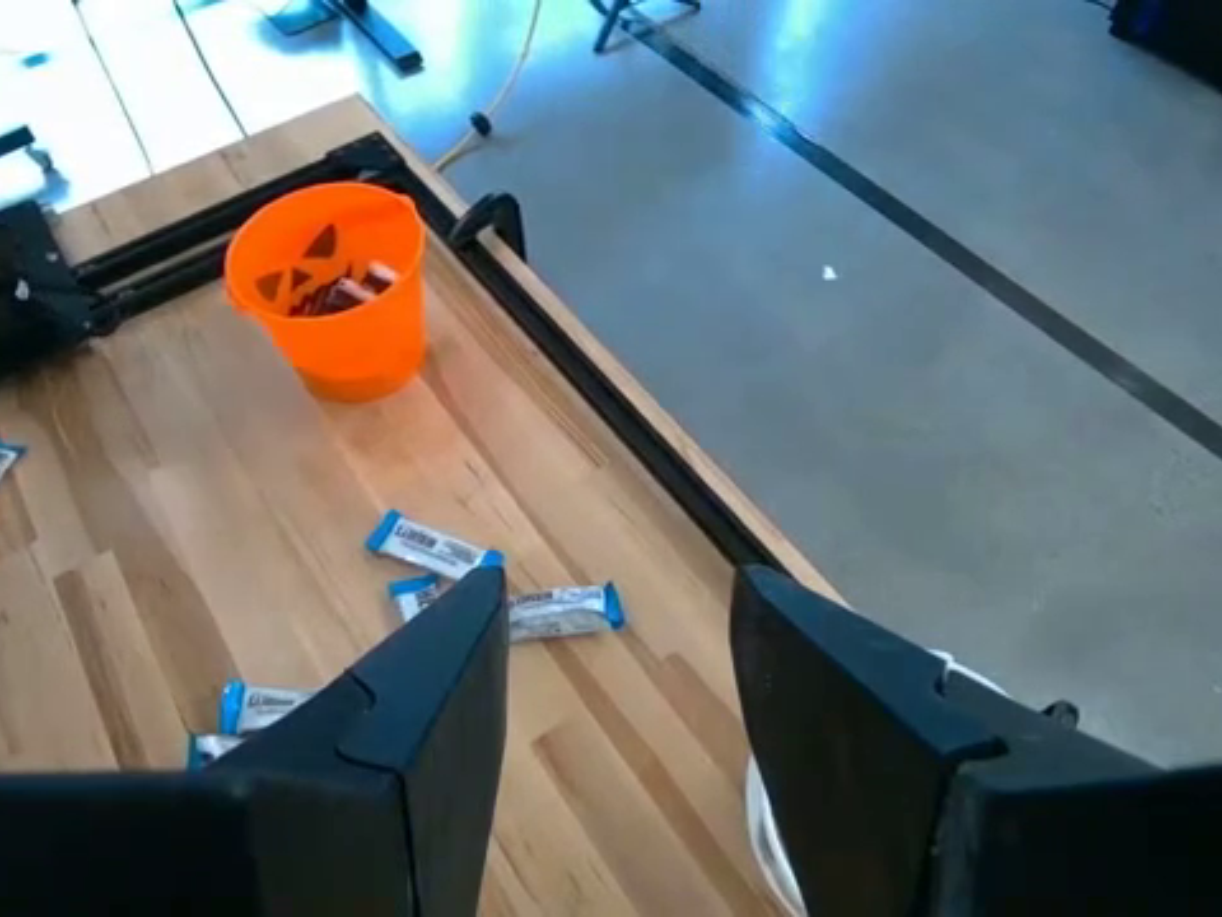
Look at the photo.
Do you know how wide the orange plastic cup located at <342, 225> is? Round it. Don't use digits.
fourteen centimetres

